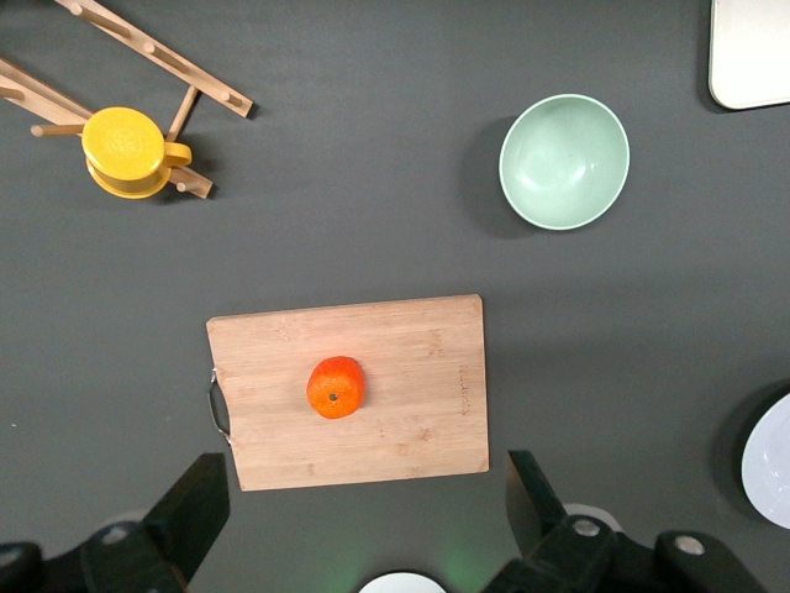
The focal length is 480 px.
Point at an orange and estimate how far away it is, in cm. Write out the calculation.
Position in the image: (333, 386)
Opposite edges: (336, 356), (336, 418)
Apparent size = 418 - 356 = 62 px
True size ≈ 7.2 cm
Depth = focal length × true size / apparent size = 480 × 7.2 / 62 = 55.7 cm
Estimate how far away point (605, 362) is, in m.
0.60
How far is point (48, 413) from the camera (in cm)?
61.3
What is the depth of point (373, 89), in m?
0.52
